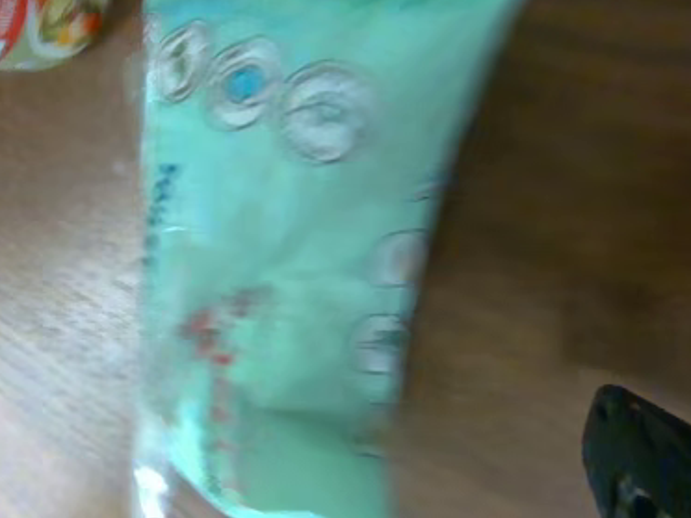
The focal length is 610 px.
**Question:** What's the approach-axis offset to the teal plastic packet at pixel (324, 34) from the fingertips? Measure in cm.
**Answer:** 2.7cm.

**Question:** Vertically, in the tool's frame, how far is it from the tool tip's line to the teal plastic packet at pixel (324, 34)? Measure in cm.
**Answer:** Up by 5.5cm.

